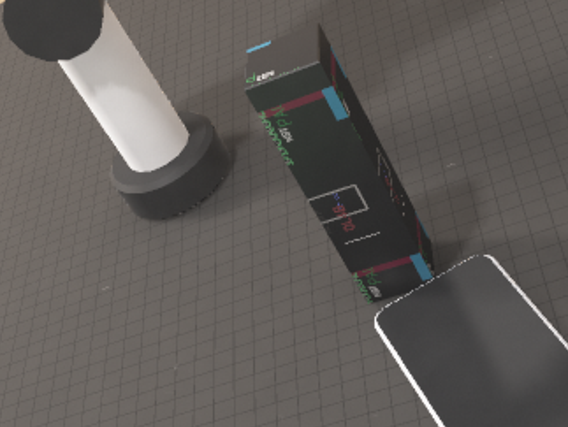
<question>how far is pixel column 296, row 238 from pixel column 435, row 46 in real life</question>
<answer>19.1 cm.</answer>
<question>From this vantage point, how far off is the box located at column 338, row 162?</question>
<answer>64.4 cm.</answer>
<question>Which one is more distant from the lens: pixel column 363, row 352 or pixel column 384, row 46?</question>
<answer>Pixel column 384, row 46.</answer>
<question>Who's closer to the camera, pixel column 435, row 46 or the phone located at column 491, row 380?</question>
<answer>The phone located at column 491, row 380.</answer>
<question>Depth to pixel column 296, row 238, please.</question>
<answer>78.8 cm.</answer>
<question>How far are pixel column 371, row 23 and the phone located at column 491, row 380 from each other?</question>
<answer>38.6 cm.</answer>
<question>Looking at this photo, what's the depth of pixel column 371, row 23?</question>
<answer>93.3 cm.</answer>
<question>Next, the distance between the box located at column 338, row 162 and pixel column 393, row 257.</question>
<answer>7.7 cm.</answer>
